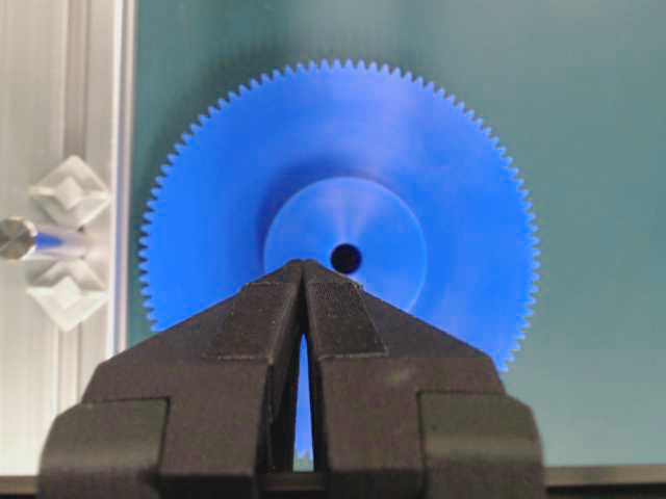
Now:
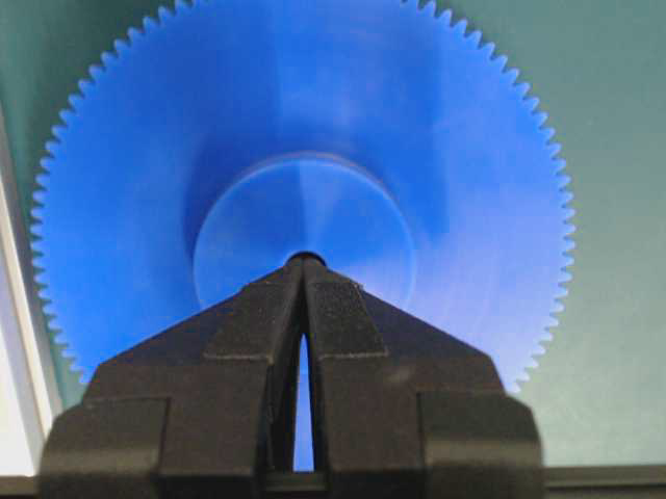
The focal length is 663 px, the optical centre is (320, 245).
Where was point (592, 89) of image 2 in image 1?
[546, 158]
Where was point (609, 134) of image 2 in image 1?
[560, 190]
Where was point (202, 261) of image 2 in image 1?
[270, 248]
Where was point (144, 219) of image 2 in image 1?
[227, 219]
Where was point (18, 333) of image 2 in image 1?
[120, 298]
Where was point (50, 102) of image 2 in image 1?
[168, 138]
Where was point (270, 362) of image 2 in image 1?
on the gripper
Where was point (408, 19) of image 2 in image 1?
[422, 97]
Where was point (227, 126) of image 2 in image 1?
[295, 157]
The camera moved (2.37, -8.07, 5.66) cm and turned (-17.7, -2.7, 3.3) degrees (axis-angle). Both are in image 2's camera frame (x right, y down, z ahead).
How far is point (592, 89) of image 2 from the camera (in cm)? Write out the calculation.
Match in image 1: (546, 158)
Lens distortion: small
Without the rotation = (546, 158) rotated by (17.7, 2.7, -3.3) degrees = (594, -87)
Shift in y = -87 − 89 = -176 px
Pixels from centre = -87 − 245 = -332 px
Depth = (focal length × move down − pixels from centre × move ahead) / shift = (663 × (-8.07) − (-332) × 5.66) / (-176) = (-5350.41 − (-1879.12)) / (-176) = -3471.29 / (-176) = 19.7 cm
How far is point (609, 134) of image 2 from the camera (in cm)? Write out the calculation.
Match in image 1: (560, 190)
Lens distortion: small
Without the rotation = (560, 190) rotated by (17.7, 2.7, -3.3) degrees = (608, -49)
Shift in y = -49 − 134 = -183 px
Pixels from centre = -49 − 245 = -294 px
Depth = (focal length × move down − pixels from centre × move ahead) / shift = (663 × (-8.07) − (-294) × 5.66) / (-183) = (-5350.41 − (-1664.04)) / (-183) = -3686.37 / (-183) = 20.1 cm
